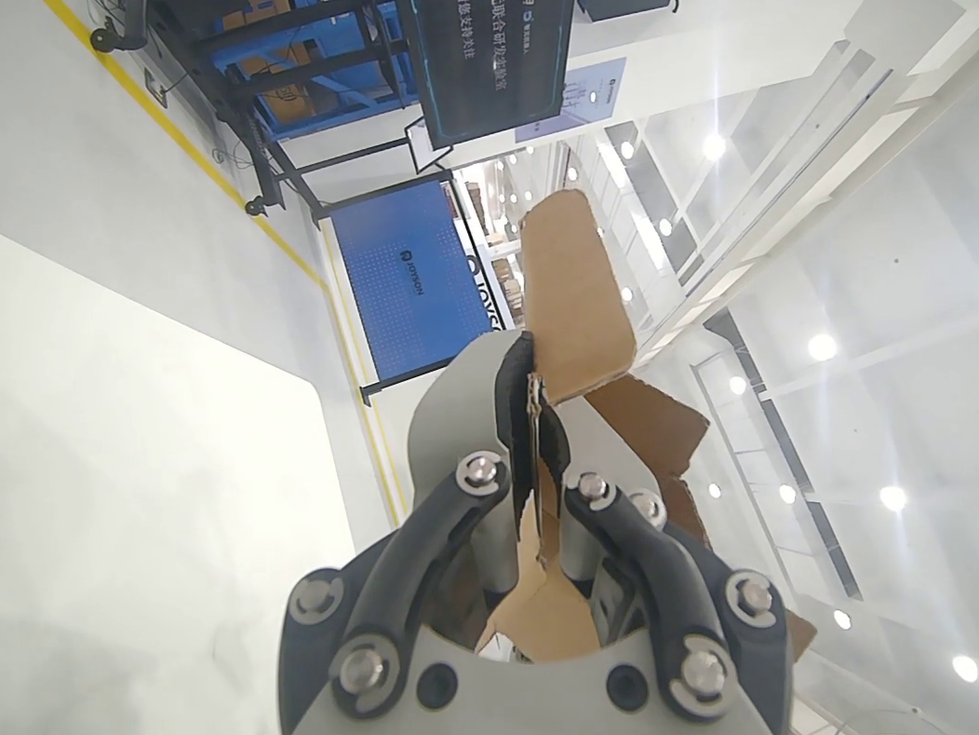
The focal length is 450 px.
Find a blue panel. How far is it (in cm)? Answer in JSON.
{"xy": [396, 282], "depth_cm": 327.2}
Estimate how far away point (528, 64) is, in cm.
218.6
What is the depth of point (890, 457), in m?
4.275
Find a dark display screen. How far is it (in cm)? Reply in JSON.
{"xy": [482, 2], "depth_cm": 180.2}
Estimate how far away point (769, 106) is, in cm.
418.4
